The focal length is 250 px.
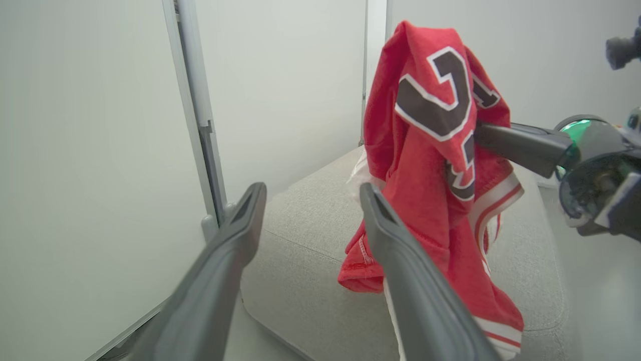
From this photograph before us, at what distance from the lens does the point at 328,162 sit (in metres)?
1.263

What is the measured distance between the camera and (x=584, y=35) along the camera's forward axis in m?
0.807

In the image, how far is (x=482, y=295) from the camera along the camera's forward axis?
17.4 cm

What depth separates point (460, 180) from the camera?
0.128 m

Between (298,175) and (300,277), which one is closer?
(300,277)

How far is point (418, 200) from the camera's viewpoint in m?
0.143

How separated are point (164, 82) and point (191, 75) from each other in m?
0.074

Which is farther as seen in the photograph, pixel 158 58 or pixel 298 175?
pixel 298 175

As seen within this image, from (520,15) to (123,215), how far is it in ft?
4.693

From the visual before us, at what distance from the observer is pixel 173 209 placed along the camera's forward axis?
60.5 centimetres

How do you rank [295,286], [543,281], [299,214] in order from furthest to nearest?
[299,214], [295,286], [543,281]

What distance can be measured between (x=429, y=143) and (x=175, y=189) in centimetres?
63.4

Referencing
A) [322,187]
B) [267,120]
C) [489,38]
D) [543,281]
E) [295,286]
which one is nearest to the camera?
[543,281]

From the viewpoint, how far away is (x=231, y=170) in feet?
2.434

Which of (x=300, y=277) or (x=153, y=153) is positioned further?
(x=153, y=153)

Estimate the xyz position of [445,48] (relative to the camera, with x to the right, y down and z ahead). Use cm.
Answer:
(5.9, -5.9, 11.3)

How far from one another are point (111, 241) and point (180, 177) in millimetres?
193

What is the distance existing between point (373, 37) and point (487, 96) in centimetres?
131.1

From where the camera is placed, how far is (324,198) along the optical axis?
506mm

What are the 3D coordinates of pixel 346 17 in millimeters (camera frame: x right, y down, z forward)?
(125, -753, 1156)

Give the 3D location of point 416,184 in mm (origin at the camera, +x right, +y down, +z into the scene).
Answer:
(56, 6, 140)

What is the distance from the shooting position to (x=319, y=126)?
113.1cm

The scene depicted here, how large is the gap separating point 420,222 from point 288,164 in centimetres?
85.8
